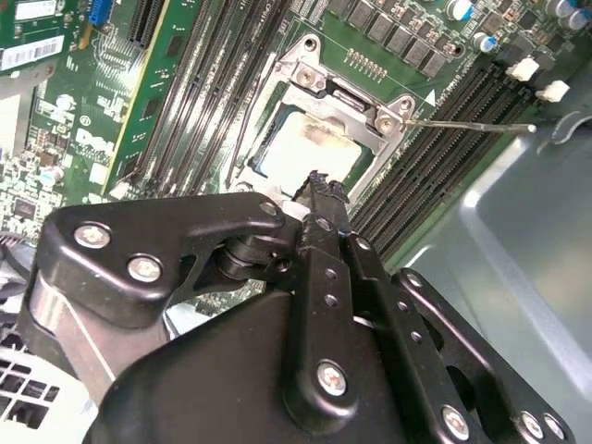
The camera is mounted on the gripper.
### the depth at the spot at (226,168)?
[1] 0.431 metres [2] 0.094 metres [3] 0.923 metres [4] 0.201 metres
4

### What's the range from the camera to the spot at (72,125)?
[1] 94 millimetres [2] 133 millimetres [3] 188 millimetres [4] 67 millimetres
3

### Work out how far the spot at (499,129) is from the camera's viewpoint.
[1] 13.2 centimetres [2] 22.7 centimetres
1

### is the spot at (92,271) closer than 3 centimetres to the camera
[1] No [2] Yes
1

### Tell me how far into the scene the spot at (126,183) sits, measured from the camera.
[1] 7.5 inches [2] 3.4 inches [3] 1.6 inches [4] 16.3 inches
1

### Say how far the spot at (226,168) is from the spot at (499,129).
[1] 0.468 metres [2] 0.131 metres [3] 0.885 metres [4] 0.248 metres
2

